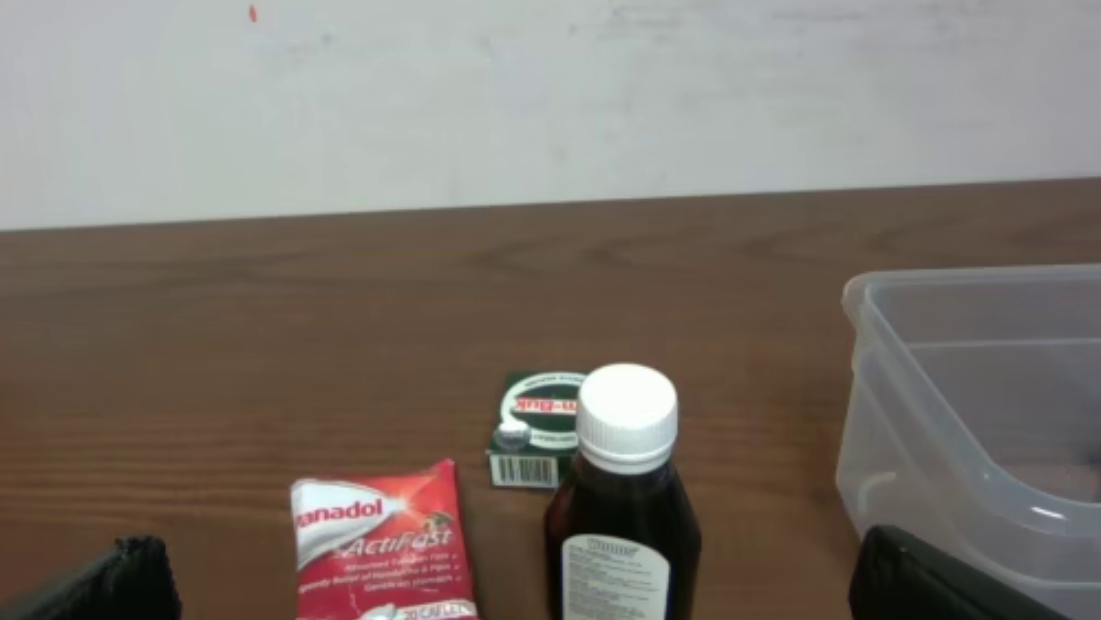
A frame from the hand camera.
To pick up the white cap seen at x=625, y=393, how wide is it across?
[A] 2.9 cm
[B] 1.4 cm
[A] 2.9 cm
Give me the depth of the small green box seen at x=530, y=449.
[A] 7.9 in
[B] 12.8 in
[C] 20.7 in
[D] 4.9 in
[B] 12.8 in
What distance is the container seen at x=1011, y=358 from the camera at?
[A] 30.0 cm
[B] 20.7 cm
[A] 30.0 cm
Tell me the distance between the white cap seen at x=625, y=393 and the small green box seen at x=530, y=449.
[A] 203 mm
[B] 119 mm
[B] 119 mm
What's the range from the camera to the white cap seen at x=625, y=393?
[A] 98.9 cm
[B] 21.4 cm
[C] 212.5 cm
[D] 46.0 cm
[B] 21.4 cm
